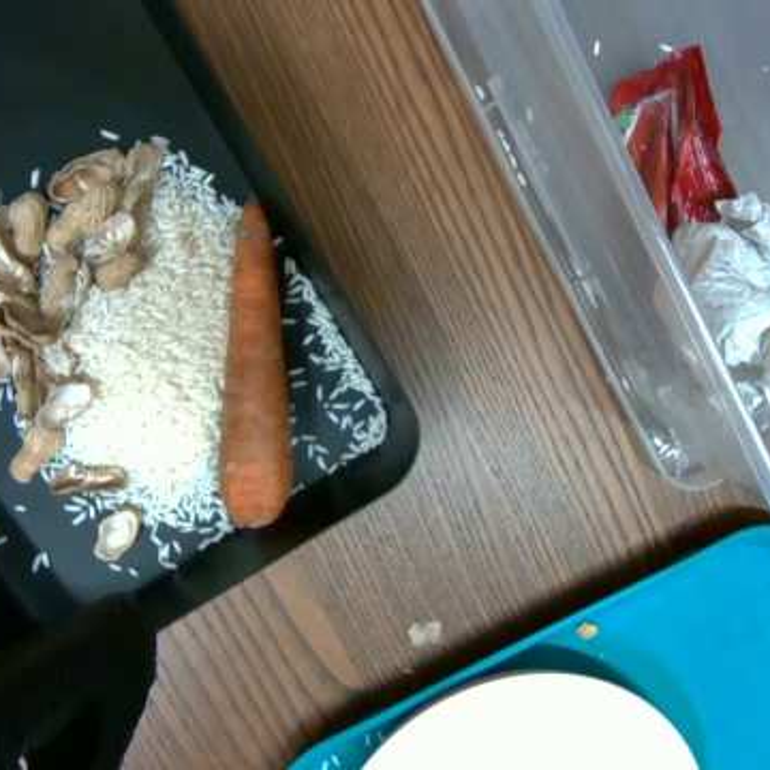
In the wrist camera image, the vertical offset of the red wrapper at (661,97) from the gripper's pointing line is 2.1 inches up.
Lining my fingers up with the red wrapper at (661,97) takes a sideways move of 2.9 inches to the right.
The horizontal offset in the image from the tool tip to the carrot at (253,456) is 3.5 inches to the left.
